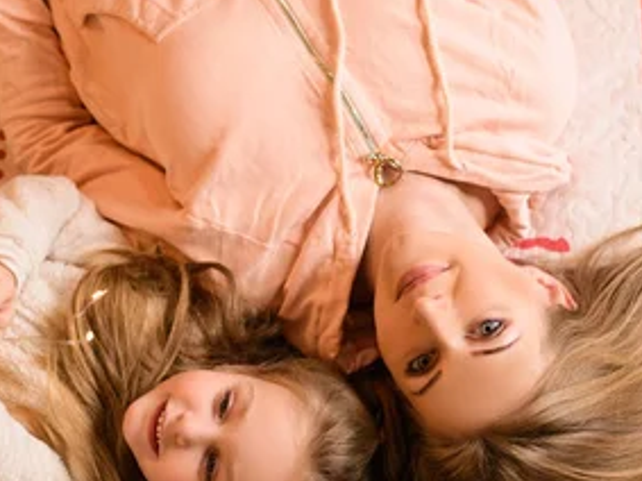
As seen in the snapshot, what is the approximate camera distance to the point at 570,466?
3.58 ft

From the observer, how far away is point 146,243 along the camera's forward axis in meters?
1.20

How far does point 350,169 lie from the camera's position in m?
1.15

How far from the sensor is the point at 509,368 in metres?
1.05

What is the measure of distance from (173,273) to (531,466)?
367 mm

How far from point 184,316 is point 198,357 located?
41mm

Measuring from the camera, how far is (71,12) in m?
1.20

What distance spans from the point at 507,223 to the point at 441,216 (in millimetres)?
111

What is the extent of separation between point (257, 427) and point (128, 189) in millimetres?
291

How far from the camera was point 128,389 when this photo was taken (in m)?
1.15

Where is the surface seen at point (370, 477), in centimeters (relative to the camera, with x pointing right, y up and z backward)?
(5, -22, -117)

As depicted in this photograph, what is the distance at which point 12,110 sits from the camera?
1232mm

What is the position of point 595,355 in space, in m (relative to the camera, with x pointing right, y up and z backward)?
(0.23, -0.10, -1.10)

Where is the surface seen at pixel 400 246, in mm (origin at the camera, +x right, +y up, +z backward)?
(69, -5, -1111)

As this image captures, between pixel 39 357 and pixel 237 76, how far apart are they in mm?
317

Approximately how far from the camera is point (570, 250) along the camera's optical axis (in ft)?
4.08

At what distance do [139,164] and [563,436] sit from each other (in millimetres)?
472

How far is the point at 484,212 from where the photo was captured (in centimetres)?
122
